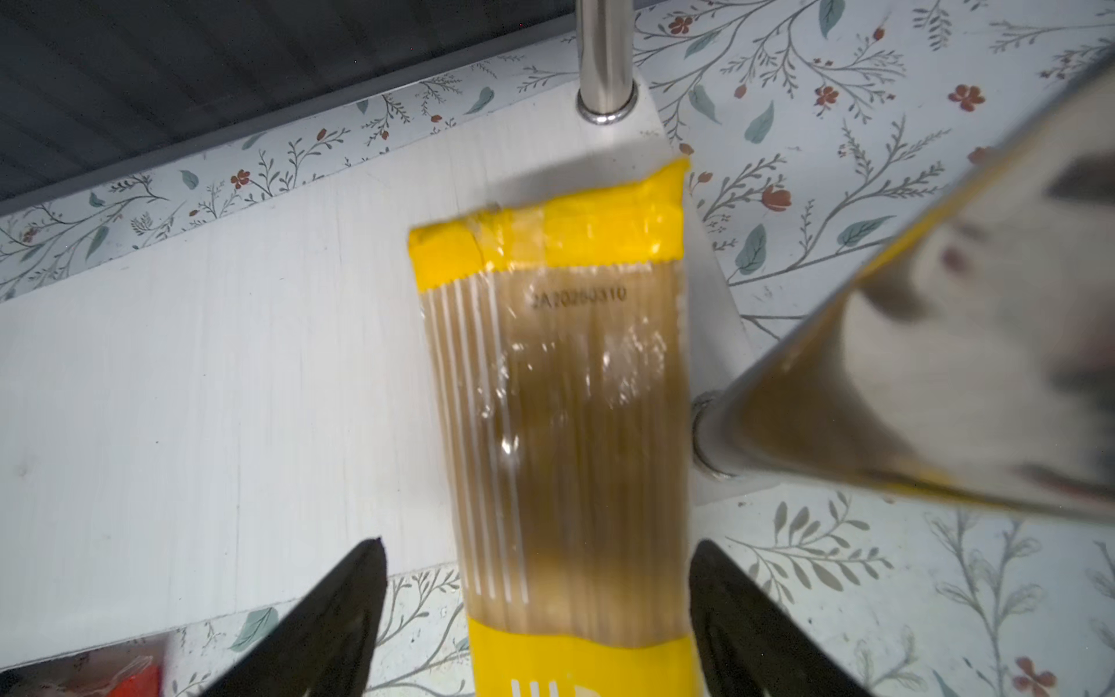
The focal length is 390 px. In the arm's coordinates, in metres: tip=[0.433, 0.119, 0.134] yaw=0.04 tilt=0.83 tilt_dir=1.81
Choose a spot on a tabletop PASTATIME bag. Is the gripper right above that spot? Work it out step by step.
Tabletop PASTATIME bag: pixel (543, 582)
Spot straight below the gripper: (549, 549)
Error right in the image: about -0.002 m
Error up in the image: about -0.008 m
Image right, in the arm's axes = (cos(yaw), sin(yaw)) = (cos(0.04), sin(0.04)) = (0.999, 0.040)
Image up, in the arm's axes = (-sin(yaw), cos(yaw)) = (-0.040, 0.999)
Move = error right * image right + error up * image up = -0.002 * (0.999, 0.040) + (-0.008) * (-0.040, 0.999) = (-0.002, -0.008) m
Goal = tip + move = (0.433, 0.119) + (-0.002, -0.008) = (0.431, 0.111) m
Length of the move = sqrt((-0.002)^2 + (-0.008)^2) = 0.008 m
Lined up (within 0.02 m)? 0.008 < 0.02, so yes
